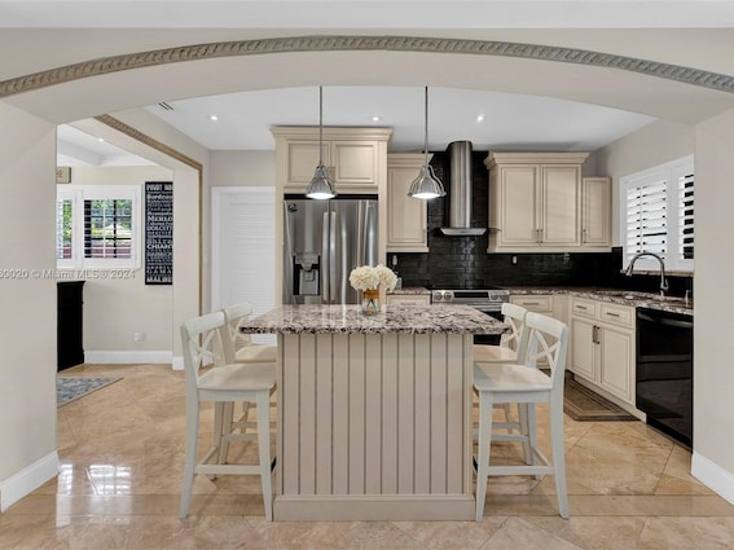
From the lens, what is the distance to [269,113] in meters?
3.94

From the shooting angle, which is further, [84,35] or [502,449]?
[502,449]

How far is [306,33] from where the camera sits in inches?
83.4

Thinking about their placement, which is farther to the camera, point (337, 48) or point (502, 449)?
point (502, 449)

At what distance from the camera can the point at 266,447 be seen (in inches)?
81.8

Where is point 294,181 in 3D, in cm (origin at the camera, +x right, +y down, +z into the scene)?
(-69, -90, 432)

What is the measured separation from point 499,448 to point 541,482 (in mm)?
455

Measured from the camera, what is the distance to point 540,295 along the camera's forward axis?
4434 mm

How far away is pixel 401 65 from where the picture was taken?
2233mm

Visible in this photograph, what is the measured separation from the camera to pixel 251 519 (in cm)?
214

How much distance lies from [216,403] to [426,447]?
116 cm

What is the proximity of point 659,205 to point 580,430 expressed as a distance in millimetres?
2233

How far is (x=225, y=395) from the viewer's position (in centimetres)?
212

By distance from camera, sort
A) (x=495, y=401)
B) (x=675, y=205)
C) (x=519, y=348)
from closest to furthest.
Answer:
(x=495, y=401)
(x=519, y=348)
(x=675, y=205)

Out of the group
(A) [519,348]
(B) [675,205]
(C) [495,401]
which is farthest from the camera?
(B) [675,205]

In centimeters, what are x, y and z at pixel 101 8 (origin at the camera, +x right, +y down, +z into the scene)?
(-118, -119, 203)

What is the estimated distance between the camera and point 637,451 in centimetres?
284

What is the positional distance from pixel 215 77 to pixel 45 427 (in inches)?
84.2

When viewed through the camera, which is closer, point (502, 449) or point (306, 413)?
point (306, 413)

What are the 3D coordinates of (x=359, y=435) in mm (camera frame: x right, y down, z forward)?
(-35, 762, 2120)

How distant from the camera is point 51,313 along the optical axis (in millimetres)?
2596

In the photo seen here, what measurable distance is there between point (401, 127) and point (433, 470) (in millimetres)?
3202

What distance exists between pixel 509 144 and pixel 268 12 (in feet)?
11.6
